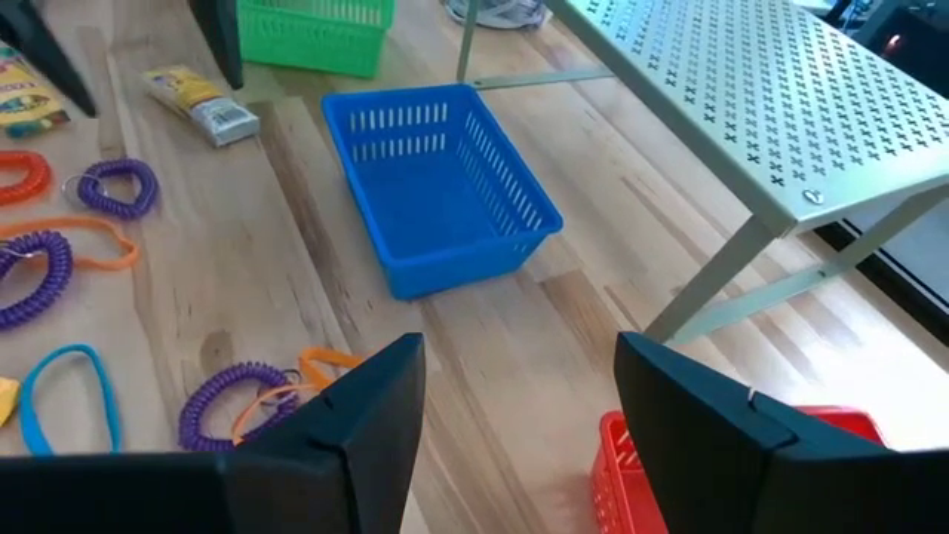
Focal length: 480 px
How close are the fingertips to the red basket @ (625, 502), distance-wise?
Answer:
13.0 centimetres
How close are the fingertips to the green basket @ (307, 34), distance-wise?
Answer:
41.0 centimetres
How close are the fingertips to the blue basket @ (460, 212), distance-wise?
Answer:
25.8 centimetres
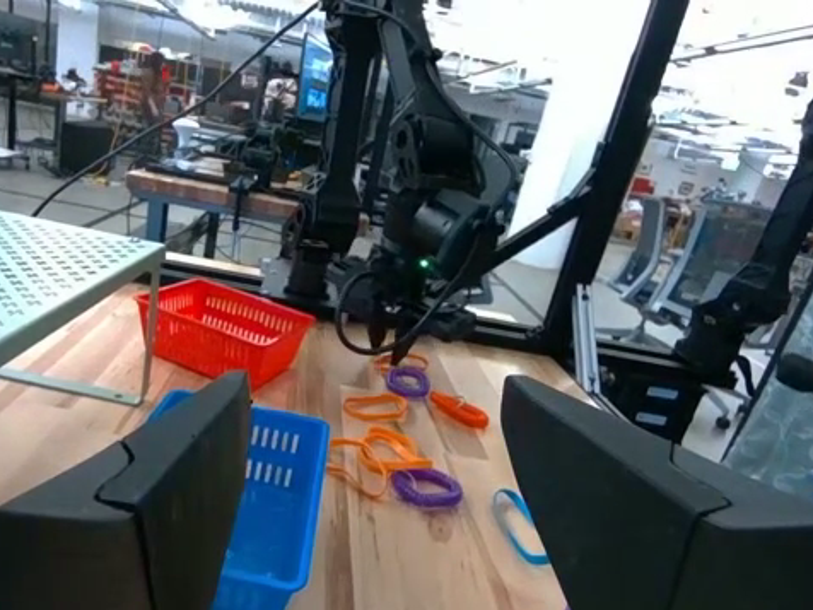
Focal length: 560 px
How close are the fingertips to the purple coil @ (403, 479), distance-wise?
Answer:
34.9 centimetres
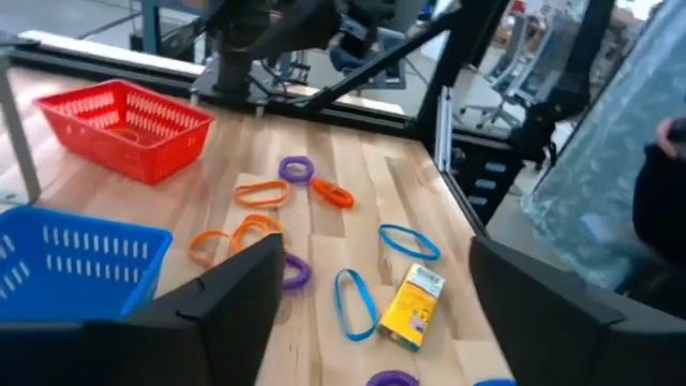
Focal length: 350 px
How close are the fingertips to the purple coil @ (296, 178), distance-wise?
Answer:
35.8 centimetres
